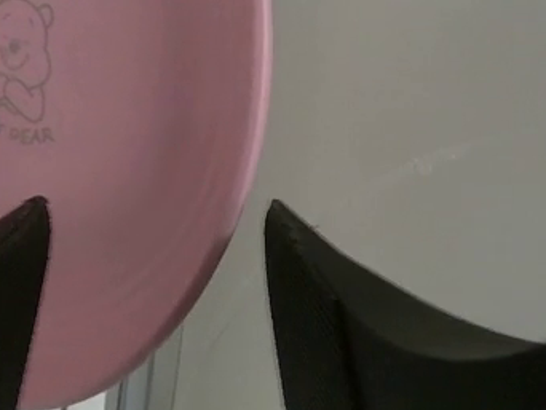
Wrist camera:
Q: If you stretched a string from the spot at (318, 216) straight to the spot at (329, 354), how long would it be?
A: 33.8 cm
Q: If you stretched a string from the spot at (462, 212) straight to the spot at (481, 321), how long would it be?
A: 6.1 cm
Q: If you stretched a string from the spot at (123, 3) straight to the spot at (286, 177), how long would it be?
A: 28.8 cm
